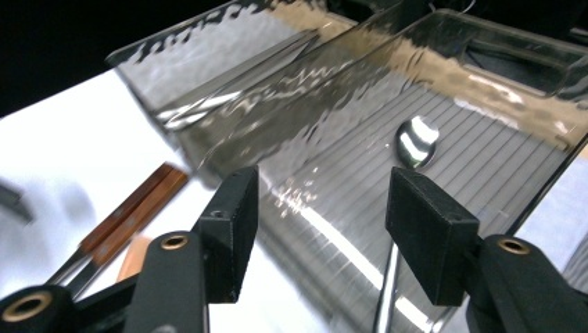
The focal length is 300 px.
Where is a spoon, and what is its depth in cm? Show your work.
Pixel: (418, 133)
Endpoints: (396, 137), (435, 147)
Size in the image = √((435 − 396)² + (147 − 137)²) = 40 px
Actual size ≈ 3.2 cm
Distance = focal length × actual size / size in the image = 300 × 3.2 / 40 = 24.0 cm
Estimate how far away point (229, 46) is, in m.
0.365
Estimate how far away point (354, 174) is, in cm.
26.1
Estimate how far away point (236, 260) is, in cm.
7.6
